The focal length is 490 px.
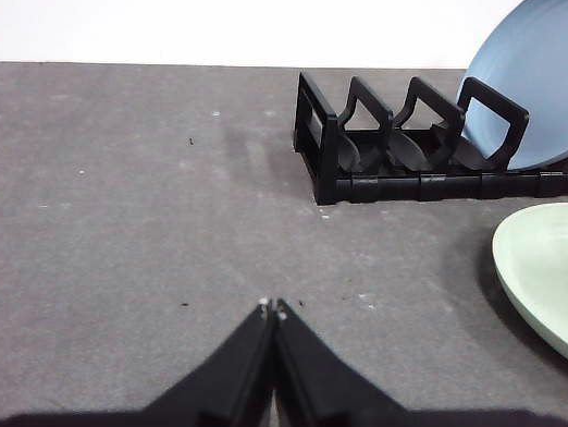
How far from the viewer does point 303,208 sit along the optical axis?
0.405 m

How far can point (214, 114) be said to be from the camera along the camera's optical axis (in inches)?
22.36

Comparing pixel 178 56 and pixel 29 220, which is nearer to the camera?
pixel 29 220

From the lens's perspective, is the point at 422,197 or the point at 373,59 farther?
the point at 373,59

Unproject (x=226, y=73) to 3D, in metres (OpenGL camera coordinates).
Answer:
(-0.081, 0.199, -0.701)

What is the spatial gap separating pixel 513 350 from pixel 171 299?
203 mm

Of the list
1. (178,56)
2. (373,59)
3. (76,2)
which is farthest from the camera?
(373,59)

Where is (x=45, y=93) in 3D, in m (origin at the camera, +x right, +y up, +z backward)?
(-0.286, 0.144, -0.589)

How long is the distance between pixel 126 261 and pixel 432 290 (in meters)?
0.205

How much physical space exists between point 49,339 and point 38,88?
17.15 inches

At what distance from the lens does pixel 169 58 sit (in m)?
0.728

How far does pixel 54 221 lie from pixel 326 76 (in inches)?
18.83

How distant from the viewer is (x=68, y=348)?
26.6cm

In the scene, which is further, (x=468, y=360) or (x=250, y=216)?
(x=250, y=216)

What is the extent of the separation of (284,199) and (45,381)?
229mm

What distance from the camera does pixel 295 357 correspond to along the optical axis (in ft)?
0.317

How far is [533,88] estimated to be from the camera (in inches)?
18.56

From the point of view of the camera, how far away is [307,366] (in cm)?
9.3

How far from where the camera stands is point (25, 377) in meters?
0.248

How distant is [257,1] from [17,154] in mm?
413

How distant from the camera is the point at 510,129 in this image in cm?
42.6

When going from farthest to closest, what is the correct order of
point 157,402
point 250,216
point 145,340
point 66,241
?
point 250,216 → point 66,241 → point 145,340 → point 157,402

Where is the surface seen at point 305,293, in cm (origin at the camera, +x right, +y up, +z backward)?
(1.4, -5.2, -31.7)
